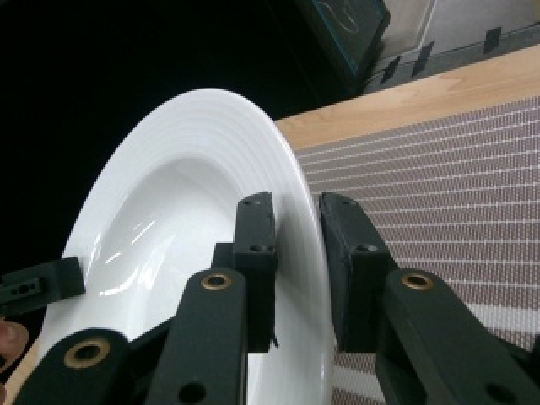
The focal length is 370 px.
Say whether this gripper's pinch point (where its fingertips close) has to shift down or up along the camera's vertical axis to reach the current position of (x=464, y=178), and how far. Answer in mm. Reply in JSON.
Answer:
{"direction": "up", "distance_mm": 22}

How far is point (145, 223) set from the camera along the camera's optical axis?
207mm

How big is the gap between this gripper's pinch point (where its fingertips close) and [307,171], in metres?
0.24

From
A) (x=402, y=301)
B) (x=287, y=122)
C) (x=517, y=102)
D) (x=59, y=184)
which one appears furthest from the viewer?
(x=59, y=184)

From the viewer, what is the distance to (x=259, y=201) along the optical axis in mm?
97

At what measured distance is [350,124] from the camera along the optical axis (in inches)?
13.97

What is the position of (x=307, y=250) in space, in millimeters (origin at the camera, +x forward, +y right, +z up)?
(89, 9, -12)

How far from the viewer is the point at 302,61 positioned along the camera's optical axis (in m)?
1.36

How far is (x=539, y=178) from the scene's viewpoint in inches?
8.18

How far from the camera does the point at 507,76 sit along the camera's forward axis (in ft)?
0.89

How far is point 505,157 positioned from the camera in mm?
229

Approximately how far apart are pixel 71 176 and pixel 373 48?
4.517ft

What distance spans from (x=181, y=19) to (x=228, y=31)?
0.549 ft

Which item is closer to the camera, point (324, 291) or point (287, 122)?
point (324, 291)

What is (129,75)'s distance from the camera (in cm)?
118.9

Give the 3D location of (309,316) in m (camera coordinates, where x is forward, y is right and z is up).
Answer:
(0.083, 0.009, -0.026)

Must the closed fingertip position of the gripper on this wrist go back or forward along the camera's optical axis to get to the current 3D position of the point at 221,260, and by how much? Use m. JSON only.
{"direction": "back", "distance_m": 0.029}

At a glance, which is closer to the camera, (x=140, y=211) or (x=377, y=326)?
(x=377, y=326)

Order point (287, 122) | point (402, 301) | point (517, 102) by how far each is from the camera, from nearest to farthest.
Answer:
point (402, 301) < point (517, 102) < point (287, 122)

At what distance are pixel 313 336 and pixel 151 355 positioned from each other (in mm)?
35

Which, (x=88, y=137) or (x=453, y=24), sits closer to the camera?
(x=88, y=137)

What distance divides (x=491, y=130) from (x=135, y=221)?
9.35 inches

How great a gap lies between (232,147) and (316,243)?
71mm

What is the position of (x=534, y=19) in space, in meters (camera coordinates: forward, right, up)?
(1.304, 0.938, 0.651)

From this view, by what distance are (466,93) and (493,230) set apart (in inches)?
5.20

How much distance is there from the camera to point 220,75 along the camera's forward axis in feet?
4.57

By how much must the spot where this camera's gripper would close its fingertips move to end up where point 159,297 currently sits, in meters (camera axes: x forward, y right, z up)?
(0.086, -0.068, -0.045)
